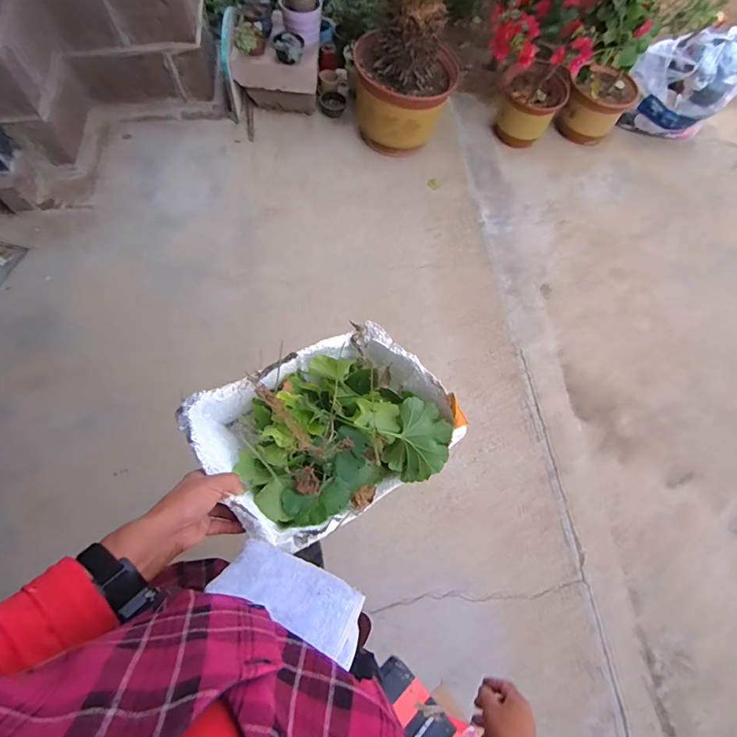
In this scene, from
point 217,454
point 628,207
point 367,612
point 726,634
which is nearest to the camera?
point 217,454

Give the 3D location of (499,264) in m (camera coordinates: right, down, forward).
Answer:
(0.519, -0.411, 1.770)

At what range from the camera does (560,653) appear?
1.23m

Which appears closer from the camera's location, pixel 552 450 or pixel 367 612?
pixel 367 612

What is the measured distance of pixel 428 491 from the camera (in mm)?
1406

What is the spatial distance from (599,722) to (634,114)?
8.090 feet

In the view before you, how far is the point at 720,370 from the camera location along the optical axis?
166.7 centimetres

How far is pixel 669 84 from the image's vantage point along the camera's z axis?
6.598 feet

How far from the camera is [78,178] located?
5.561 ft

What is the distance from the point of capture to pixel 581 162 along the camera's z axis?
210.6 cm

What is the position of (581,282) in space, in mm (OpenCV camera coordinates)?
(874, -353, 1827)

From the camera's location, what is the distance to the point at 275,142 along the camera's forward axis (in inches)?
74.51

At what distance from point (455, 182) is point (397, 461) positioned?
1.70 meters

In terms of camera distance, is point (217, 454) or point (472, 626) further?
point (472, 626)

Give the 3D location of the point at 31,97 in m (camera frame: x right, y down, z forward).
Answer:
(-1.085, -0.873, 1.503)

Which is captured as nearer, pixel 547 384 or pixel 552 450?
pixel 552 450

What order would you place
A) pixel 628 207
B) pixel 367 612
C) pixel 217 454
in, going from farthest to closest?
pixel 628 207, pixel 367 612, pixel 217 454

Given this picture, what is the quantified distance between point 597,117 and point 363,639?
2.33 m

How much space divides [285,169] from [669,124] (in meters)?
1.77

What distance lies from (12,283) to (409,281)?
1336mm

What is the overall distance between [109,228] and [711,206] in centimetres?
258.8

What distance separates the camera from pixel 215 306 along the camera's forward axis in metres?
1.51

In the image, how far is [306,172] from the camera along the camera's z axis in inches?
73.47
